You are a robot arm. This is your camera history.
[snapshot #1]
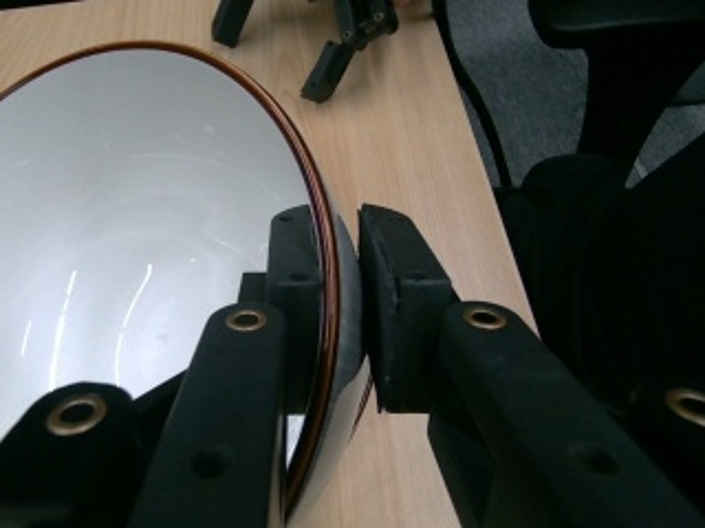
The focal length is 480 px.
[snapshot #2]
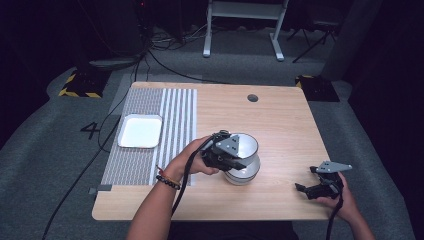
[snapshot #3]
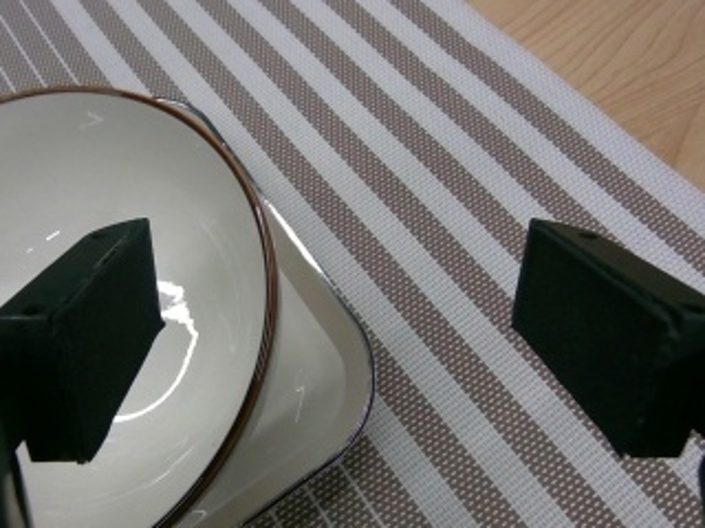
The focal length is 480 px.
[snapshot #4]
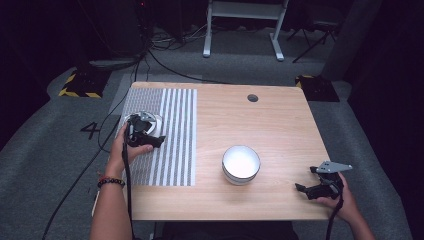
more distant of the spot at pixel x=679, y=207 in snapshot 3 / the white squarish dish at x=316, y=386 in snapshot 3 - The spot at pixel x=679, y=207 in snapshot 3
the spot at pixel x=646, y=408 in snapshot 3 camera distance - 7.4 centimeters
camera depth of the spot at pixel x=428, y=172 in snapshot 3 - 19.3 centimeters
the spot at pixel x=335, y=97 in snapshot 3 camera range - 20.6 centimeters
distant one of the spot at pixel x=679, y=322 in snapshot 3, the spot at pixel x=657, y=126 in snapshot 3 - The spot at pixel x=657, y=126 in snapshot 3
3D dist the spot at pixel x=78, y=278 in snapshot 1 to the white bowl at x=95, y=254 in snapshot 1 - 1.1 centimeters
